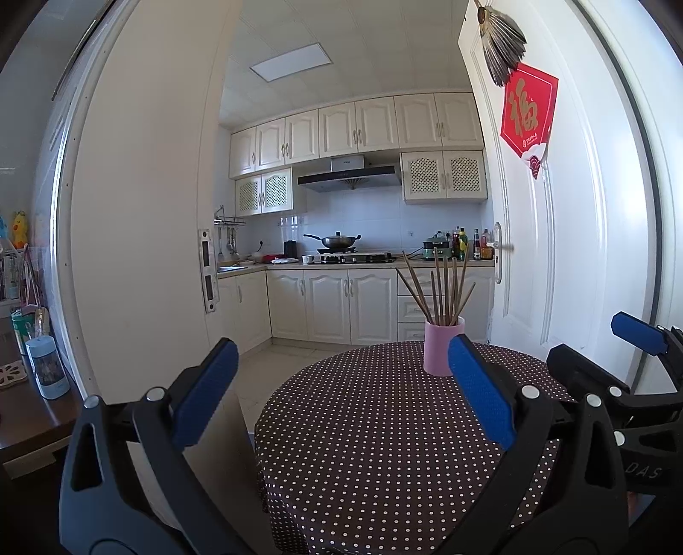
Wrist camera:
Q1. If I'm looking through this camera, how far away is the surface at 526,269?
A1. Its depth is about 71.9 centimetres.

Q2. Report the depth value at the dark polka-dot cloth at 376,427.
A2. I'd estimate 32.8 centimetres.

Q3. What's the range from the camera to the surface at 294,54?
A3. The surface at 294,54 sits about 139.7 centimetres away.

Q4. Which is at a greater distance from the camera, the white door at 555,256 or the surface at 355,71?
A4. The surface at 355,71 sits farther back.

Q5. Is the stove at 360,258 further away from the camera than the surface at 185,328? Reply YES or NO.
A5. YES

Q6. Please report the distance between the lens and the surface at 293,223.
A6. That's 283.4 centimetres.

